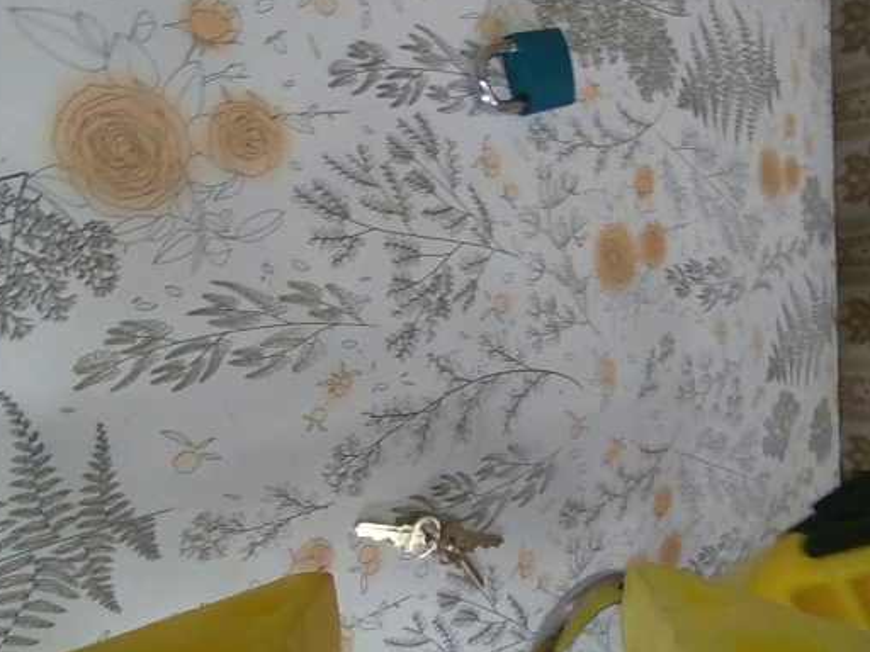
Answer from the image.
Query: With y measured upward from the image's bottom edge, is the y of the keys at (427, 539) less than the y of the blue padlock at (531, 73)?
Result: yes
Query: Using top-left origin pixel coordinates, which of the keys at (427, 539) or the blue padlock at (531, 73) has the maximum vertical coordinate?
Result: the keys
